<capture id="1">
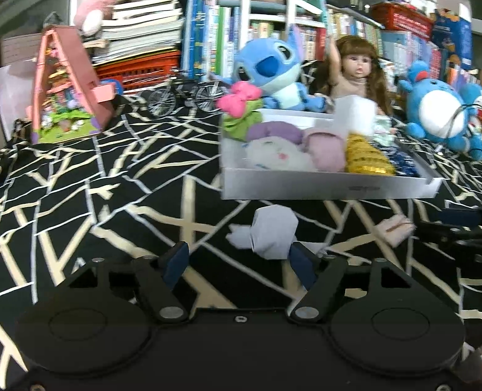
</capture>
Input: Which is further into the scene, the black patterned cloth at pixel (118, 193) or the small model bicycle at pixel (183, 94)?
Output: small model bicycle
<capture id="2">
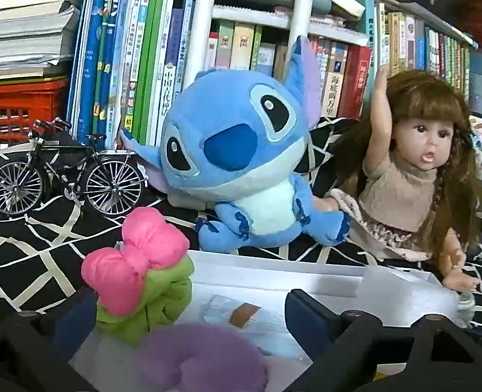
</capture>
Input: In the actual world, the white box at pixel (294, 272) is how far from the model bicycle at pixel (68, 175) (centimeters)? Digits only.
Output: 26.7
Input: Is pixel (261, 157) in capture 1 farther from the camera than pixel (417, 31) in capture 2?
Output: Nope.
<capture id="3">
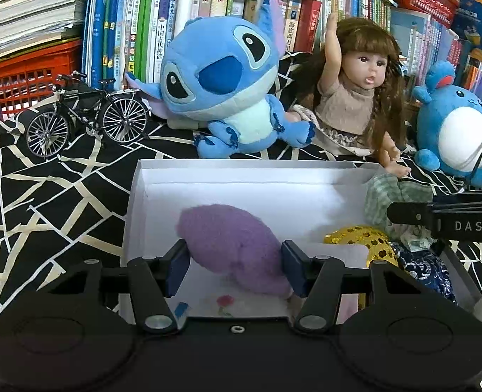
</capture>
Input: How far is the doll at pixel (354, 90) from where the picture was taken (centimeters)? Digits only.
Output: 34.9
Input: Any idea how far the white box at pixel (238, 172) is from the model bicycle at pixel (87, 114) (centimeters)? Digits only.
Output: 22.3
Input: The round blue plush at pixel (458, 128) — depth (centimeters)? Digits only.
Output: 36.2
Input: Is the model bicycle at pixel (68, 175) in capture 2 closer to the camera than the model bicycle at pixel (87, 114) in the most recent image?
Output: Nope.
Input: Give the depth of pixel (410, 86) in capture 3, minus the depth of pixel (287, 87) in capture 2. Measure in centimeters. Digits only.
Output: 9.2
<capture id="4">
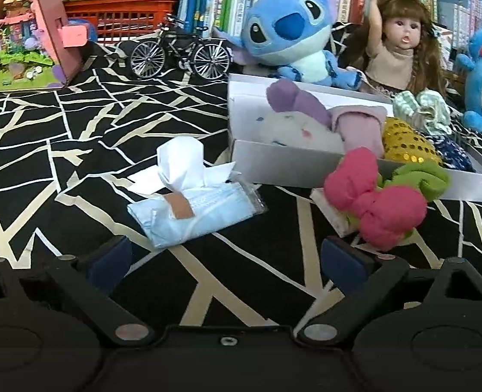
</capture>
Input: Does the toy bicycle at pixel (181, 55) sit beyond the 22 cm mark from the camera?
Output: Yep.
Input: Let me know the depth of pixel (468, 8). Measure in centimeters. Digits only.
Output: 53.0
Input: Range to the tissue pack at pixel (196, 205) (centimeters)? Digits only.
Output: 20.2
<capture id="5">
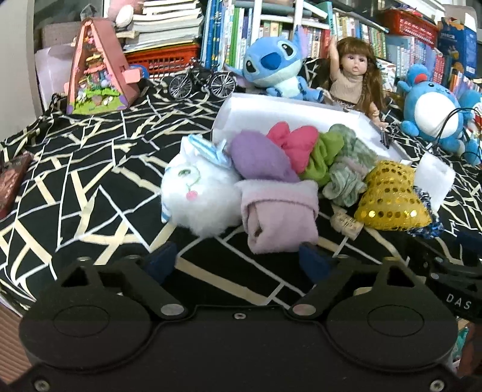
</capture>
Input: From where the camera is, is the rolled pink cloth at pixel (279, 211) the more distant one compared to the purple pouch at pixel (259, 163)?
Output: Nope.
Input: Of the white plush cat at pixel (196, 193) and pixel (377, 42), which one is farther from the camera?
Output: pixel (377, 42)
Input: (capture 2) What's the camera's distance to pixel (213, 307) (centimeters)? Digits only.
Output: 28.0
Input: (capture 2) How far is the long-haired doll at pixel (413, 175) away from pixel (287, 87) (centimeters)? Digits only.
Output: 17.4
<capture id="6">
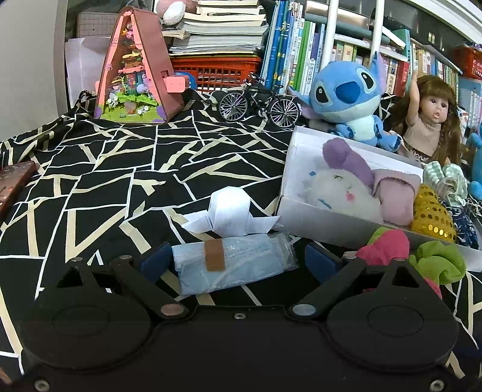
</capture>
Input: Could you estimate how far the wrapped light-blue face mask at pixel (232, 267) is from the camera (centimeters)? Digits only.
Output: 14.4
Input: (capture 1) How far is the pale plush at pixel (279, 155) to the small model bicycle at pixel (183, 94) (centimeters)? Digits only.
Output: 34.5
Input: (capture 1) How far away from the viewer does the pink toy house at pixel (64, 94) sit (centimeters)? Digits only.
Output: 32.7
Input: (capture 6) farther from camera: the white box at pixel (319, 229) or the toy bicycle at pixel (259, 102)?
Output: toy bicycle
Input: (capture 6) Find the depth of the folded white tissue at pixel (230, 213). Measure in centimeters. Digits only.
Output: 16.8
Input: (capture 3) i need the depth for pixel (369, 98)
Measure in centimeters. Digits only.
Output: 35.4
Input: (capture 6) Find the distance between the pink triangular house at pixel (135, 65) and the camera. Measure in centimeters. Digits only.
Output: 36.9
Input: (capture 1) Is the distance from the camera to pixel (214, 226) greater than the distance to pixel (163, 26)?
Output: Nope.
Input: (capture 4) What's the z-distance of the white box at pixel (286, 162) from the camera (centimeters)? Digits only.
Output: 24.6
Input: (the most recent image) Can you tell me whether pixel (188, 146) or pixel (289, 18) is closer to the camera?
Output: pixel (188, 146)
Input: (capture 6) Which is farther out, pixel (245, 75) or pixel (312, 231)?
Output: pixel (245, 75)
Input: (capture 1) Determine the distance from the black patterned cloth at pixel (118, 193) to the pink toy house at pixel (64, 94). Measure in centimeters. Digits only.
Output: 31.1
